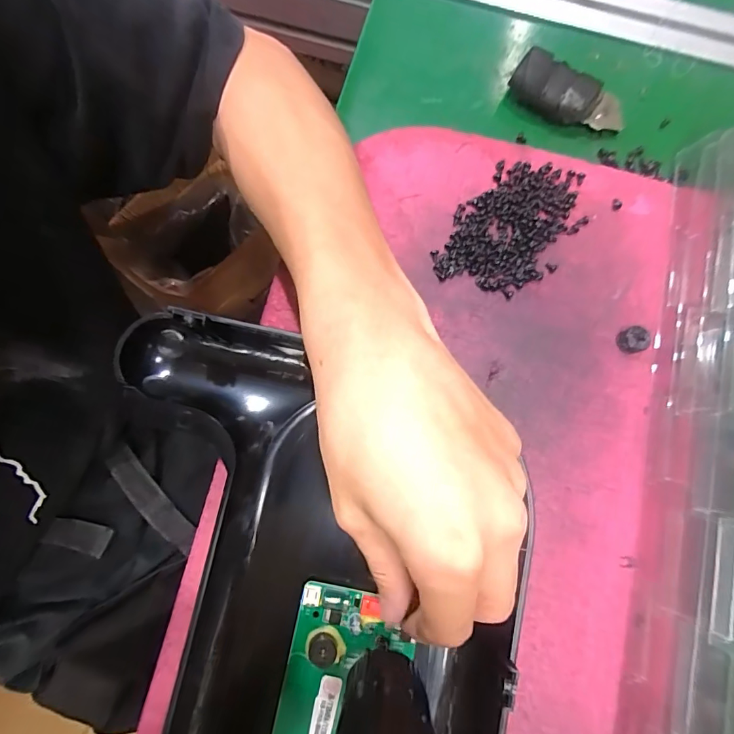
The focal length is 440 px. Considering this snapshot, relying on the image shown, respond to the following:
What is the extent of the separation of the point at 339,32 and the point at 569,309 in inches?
11.39

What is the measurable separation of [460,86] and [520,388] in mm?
196

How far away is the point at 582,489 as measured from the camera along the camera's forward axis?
0.783 ft

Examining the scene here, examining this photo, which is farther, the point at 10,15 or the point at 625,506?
the point at 625,506

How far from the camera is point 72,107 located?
20.7 cm

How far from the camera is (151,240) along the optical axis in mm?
914

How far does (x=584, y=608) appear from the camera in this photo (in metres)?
0.23

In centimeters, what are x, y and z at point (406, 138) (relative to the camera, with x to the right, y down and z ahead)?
(2.4, -13.9, 26.7)

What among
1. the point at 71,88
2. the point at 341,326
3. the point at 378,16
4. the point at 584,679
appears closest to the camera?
the point at 341,326

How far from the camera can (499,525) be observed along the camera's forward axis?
0.14m

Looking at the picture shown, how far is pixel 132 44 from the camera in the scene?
215 mm

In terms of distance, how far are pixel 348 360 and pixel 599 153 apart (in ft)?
0.76

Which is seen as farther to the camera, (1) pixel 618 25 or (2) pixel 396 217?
(1) pixel 618 25

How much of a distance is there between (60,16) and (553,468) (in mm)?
319

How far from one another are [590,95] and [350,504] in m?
0.27

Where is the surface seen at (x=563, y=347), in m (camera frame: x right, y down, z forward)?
(0.112, -0.011, 0.250)

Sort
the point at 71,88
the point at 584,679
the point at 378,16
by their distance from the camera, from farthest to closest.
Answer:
1. the point at 378,16
2. the point at 584,679
3. the point at 71,88

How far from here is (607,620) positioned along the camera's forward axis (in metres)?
0.23

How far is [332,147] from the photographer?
213 mm

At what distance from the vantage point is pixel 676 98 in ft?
0.91

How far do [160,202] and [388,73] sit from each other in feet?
2.64

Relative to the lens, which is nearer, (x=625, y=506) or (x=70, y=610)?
(x=625, y=506)

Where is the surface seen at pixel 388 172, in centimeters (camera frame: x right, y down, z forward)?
(1.3, -11.6, 26.1)
